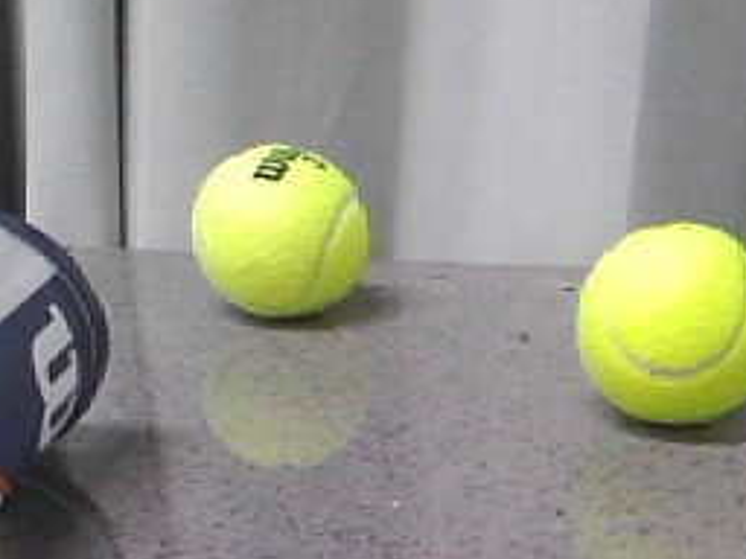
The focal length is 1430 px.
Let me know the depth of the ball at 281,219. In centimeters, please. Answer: It's 54.0 cm away.
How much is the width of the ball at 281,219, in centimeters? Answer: Around 6.6 cm, I'd say.
